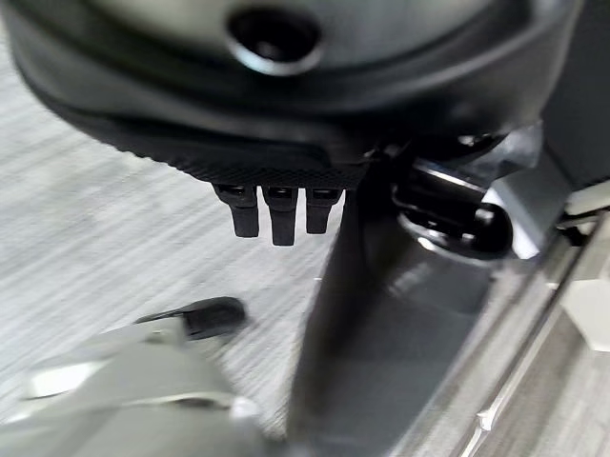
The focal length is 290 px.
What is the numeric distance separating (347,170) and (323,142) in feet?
0.06

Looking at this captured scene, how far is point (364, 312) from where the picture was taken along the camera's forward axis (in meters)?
0.08

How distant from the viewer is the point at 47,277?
0.50 meters

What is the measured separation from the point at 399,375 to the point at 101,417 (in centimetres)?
14.3

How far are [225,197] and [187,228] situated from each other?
0.52 meters

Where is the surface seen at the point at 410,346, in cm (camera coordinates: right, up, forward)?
(2.6, -3.0, 8.3)

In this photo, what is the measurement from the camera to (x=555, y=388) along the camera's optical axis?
0.80 metres

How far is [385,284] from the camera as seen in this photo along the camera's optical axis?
0.08m

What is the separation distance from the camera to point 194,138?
0.200 feet

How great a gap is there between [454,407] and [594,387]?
1.814 ft

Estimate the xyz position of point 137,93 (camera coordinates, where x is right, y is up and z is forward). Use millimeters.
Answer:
(-32, 26, 51)

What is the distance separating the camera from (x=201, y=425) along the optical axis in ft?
0.44

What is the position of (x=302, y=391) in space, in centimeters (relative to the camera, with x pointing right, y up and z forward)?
(-0.6, -5.7, 10.9)

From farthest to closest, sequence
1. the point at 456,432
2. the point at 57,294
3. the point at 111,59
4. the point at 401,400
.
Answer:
the point at 456,432, the point at 57,294, the point at 401,400, the point at 111,59

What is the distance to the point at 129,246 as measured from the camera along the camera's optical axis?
0.55 metres

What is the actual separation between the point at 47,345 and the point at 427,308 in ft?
2.17

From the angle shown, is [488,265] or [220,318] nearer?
[488,265]

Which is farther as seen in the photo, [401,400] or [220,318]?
[220,318]

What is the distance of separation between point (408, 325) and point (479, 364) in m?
0.76

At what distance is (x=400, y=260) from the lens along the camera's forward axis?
75 millimetres

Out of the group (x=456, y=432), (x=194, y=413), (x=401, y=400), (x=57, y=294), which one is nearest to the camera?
(x=401, y=400)

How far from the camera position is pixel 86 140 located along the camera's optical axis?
0.55 meters

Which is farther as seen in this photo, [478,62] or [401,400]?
[401,400]
